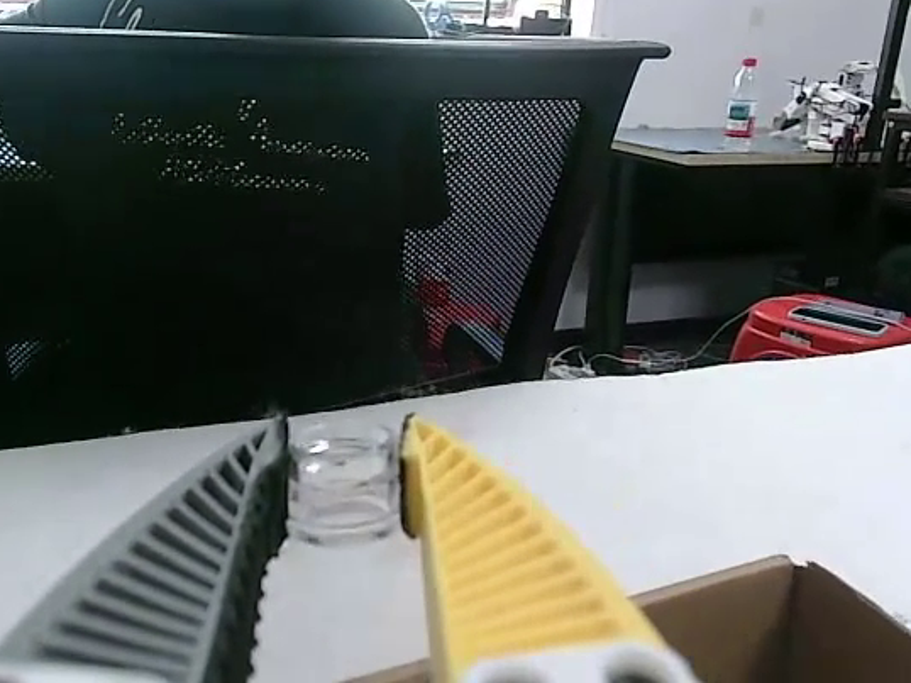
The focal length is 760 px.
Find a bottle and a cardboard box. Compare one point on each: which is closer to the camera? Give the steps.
Bottle: pixel (744, 97), depth ≈ 173.4 cm
Cardboard box: pixel (772, 619), depth ≈ 18.8 cm
Compare the depths: 18.8 < 173.4
Closer: cardboard box
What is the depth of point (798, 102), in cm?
187.9
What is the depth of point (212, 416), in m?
0.53
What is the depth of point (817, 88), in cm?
180.9
